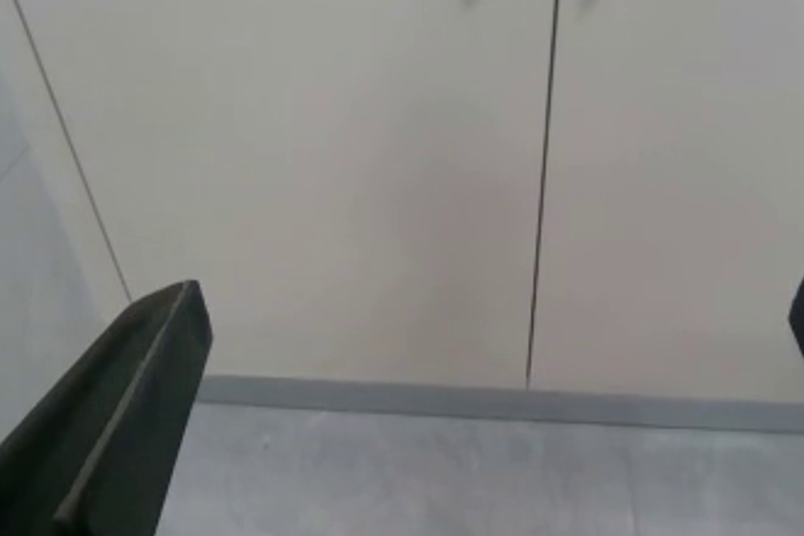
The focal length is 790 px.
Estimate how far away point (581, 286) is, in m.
0.755
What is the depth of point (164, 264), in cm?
78.2
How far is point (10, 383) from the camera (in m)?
0.681
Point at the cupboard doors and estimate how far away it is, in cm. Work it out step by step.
Location: (300, 135)
Edges: (74, 138), (542, 138)
Apparent span = 542 − 74 = 468 px
Actual span ≈ 40.4 cm
Distance from the camera = focal length × actual span / apparent span = 790 × 40.4 / 468 = 68.2 cm
